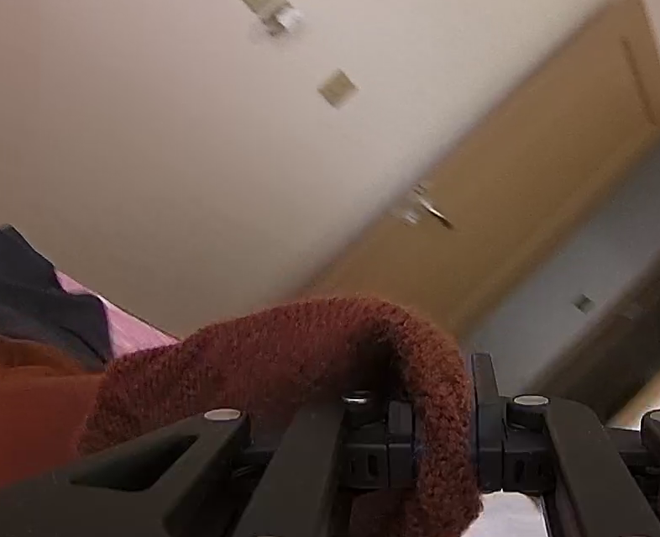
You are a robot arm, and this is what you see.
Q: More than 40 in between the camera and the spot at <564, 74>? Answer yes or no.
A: yes
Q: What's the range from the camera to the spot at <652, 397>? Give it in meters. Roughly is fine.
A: Estimated at 2.09 m.
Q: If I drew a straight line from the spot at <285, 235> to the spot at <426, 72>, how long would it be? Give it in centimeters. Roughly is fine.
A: About 71 cm, straight-line.
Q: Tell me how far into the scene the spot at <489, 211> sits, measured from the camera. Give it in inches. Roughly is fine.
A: About 91 in.
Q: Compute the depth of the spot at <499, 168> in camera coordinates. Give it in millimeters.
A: About 2190 mm.
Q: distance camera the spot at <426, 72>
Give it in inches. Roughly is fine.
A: Maybe 75 in.
